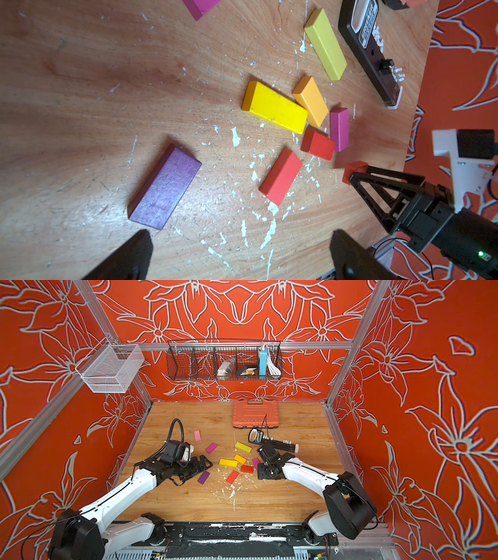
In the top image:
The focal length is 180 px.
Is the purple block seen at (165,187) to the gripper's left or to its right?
left
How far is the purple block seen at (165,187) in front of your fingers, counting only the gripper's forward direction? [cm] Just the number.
4.9
